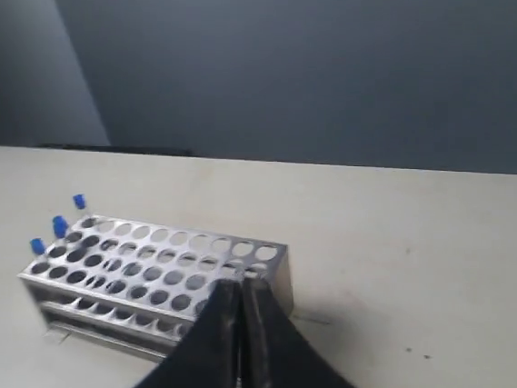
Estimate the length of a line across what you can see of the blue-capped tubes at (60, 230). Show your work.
Physical span ~ 3.1 cm
Edges: (60, 216), (60, 243)
Span in the image = 243 - 216 = 27 px
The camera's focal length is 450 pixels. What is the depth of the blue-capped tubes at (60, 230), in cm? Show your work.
Distance = focal length * physical span / span in the image = 450 * 3.1 / 27 = 51.7 cm
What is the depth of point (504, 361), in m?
0.40
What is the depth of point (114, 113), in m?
1.28
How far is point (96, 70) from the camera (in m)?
1.21
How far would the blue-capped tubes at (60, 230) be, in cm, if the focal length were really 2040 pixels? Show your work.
Distance = focal length * physical span / span in the image = 2040 * 3.1 / 27 = 234.2 cm
